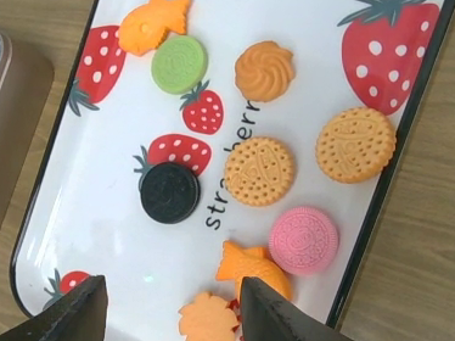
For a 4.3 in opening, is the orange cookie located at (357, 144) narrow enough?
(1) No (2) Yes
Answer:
2
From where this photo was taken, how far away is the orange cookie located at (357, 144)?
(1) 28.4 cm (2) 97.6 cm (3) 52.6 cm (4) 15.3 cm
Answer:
1
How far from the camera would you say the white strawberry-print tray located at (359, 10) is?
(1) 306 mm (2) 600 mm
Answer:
1
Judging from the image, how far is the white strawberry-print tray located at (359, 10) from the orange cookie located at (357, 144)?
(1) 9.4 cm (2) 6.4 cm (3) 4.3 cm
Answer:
1
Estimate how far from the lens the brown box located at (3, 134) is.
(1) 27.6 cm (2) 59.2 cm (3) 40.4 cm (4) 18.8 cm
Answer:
3
